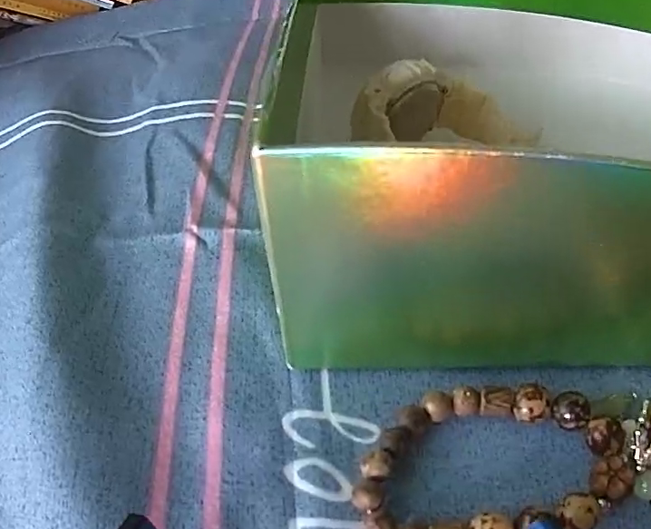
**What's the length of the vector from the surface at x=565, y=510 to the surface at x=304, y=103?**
0.147 m

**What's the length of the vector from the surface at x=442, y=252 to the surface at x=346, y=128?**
0.129 m

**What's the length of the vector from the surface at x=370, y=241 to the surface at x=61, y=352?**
0.109 m

